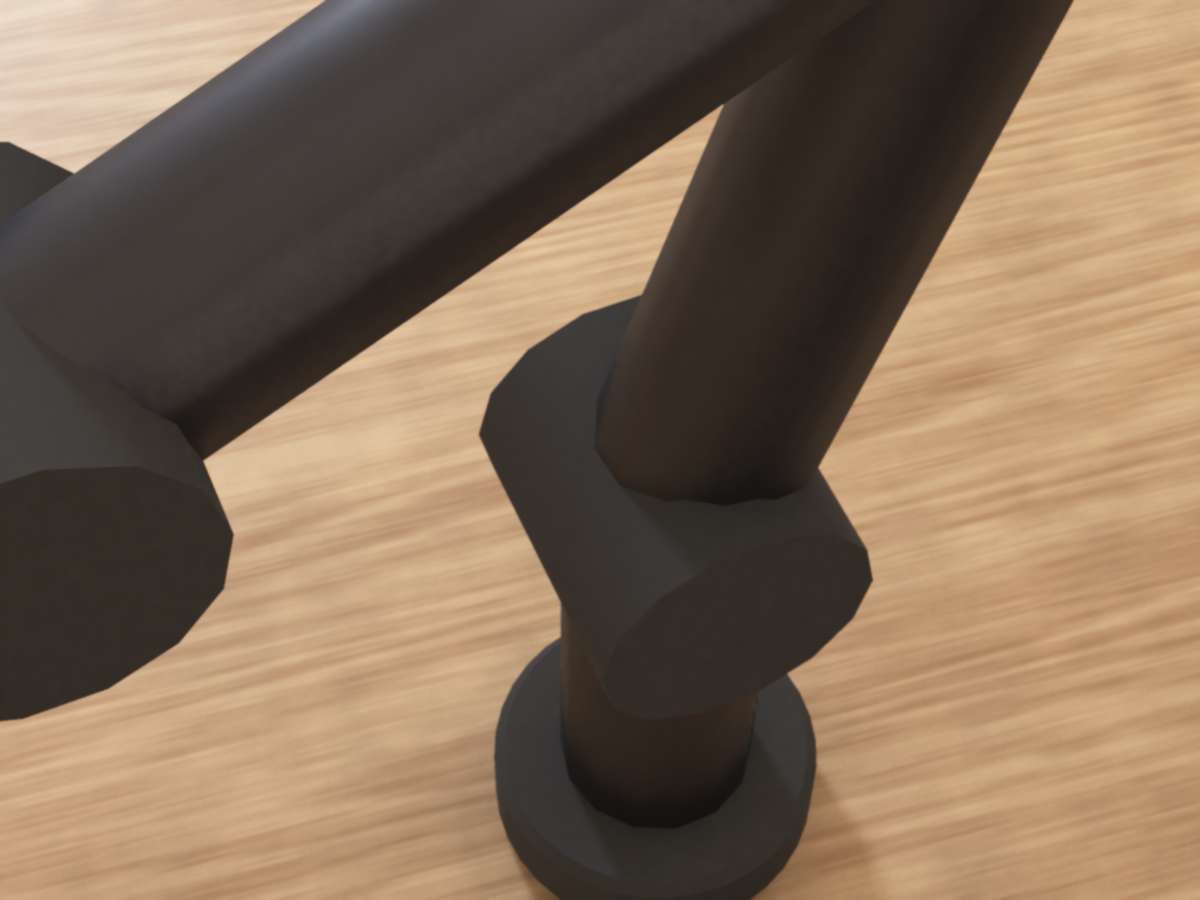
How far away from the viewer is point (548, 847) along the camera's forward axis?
874 millimetres

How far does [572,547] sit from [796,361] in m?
0.107

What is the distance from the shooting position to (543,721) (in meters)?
0.903

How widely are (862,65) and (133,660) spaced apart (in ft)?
0.763

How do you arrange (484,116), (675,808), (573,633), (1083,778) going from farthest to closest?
(1083,778)
(675,808)
(573,633)
(484,116)

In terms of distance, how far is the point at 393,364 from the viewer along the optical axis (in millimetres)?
1045

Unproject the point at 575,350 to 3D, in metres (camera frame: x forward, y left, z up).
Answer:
(0.748, 0.008, 0.032)

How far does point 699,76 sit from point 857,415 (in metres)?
0.515

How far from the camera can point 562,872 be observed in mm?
874

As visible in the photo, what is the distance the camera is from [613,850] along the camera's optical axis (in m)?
0.872

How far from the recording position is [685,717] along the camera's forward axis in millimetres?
808

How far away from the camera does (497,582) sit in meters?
0.980

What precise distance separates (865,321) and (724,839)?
0.284 m

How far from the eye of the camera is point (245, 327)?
52.2 centimetres

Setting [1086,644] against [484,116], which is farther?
[1086,644]

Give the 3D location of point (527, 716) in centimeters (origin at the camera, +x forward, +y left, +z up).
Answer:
(90.4, 2.8, -10.2)

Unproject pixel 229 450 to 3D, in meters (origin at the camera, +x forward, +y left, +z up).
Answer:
(1.017, 0.160, 0.000)

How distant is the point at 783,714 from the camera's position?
0.906 metres

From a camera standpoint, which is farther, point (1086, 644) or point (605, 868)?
point (1086, 644)

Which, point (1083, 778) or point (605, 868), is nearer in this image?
point (605, 868)

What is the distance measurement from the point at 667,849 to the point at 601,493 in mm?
202

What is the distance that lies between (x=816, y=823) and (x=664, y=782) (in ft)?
0.318

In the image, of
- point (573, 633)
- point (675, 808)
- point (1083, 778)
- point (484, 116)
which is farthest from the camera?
point (1083, 778)
